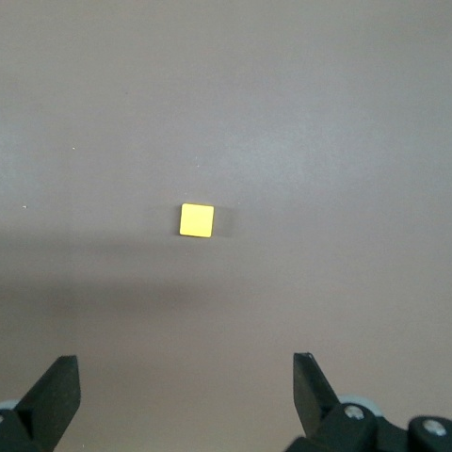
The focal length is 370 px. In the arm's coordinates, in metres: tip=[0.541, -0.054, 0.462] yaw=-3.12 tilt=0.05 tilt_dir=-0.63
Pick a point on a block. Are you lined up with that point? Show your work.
Block: at (197, 220)
Spot straight below the gripper: (212, 239)
Offset right in the picture ≈ -0.022 m
Offset up in the picture ≈ 0.036 m
Picture right, in the arm's axes = (cos(yaw), sin(yaw)) = (cos(-3.12), sin(-3.12)) = (-1.000, -0.022)
Picture up, in the arm's axes = (-sin(yaw), cos(yaw)) = (0.022, -1.000)
Move = offset right * picture right + offset up * picture up = -0.022 * (-1.000, -0.022) + 0.036 * (0.022, -1.000) = (0.023, -0.036) m
Target = tip + move = (0.541, -0.054) + (0.023, -0.036) = (0.564, -0.090) m
Length of the move = sqrt(0.023^2 + (-0.036)^2) = 0.043 m
Lined up (within 0.02 m)? 0.043 >= 0.02, so no
